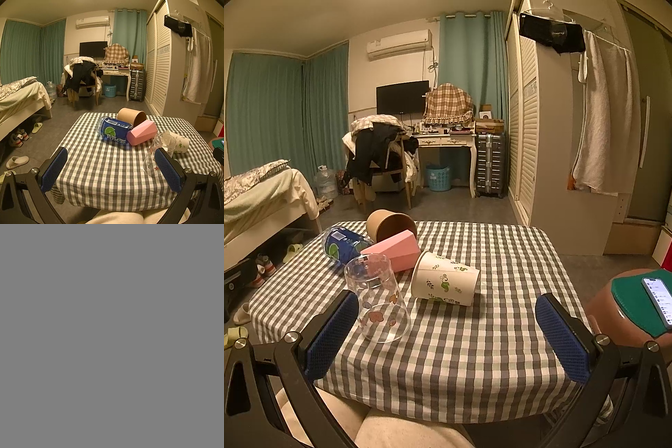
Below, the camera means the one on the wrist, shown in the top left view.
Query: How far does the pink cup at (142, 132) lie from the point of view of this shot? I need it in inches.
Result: 12.4
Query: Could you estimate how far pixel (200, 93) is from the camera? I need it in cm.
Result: 100.4
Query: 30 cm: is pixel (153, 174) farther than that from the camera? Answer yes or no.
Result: no
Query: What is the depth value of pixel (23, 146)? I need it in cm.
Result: 85.8
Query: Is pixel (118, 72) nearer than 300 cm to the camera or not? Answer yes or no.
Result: yes
